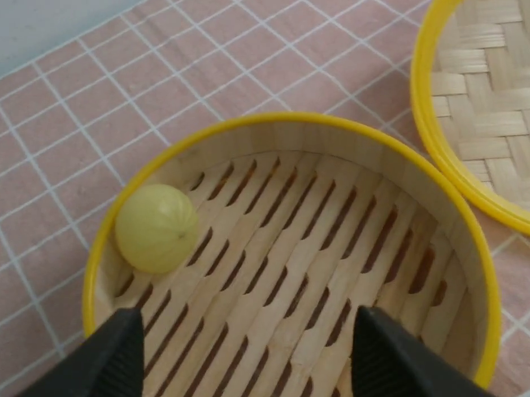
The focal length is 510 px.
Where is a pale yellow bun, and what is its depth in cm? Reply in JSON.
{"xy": [156, 228], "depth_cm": 29.8}
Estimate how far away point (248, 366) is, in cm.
29.1
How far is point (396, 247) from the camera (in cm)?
32.0
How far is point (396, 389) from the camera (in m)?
0.088
